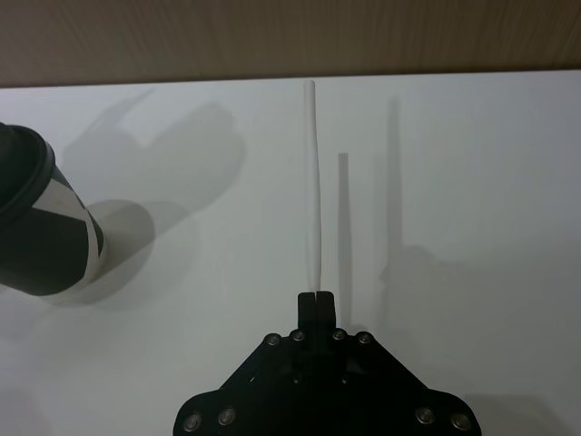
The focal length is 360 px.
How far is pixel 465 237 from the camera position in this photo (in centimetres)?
24.7

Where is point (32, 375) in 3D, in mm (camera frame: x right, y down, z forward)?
(-163, 99, 221)

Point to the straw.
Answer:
[313, 182]

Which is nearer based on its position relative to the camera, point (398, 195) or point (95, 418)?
point (95, 418)

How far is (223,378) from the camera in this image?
209mm

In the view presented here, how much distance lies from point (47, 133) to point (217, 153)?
0.197m

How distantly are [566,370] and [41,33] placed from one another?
527 mm

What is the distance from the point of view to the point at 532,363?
0.197 m

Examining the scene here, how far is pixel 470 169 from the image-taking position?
281 millimetres

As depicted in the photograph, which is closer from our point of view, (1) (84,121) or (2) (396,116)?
(2) (396,116)

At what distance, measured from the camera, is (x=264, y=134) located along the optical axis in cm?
32.8

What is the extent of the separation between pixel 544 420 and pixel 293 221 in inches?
7.30

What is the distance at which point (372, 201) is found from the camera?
10.70 inches

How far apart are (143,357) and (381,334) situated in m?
0.147

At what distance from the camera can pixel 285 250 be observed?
255mm

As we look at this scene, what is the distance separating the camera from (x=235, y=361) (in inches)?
8.42

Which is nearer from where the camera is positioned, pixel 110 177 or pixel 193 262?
pixel 193 262

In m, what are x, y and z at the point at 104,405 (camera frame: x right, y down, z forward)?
(-0.110, 0.110, 0.207)
